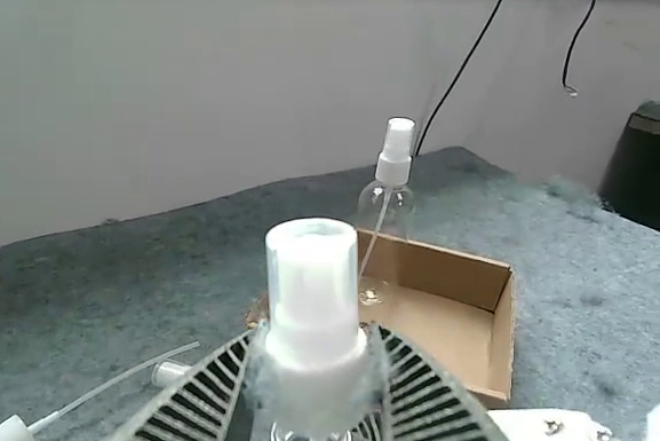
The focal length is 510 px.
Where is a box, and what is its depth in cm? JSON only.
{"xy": [447, 298], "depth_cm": 43.1}
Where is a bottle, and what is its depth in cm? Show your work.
Pixel: (387, 198)
Endpoints: (358, 208), (410, 215)
Size in the image = sqrt((410 - 358)**2 + (215 - 208)**2) = 52 px
Actual size ~ 3.9 cm
Distance = focal length * actual size / size in the image = 510 * 3.9 / 52 = 38.2 cm
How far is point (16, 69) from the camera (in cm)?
39.4
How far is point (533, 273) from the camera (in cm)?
47.9
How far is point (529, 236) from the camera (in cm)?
54.2
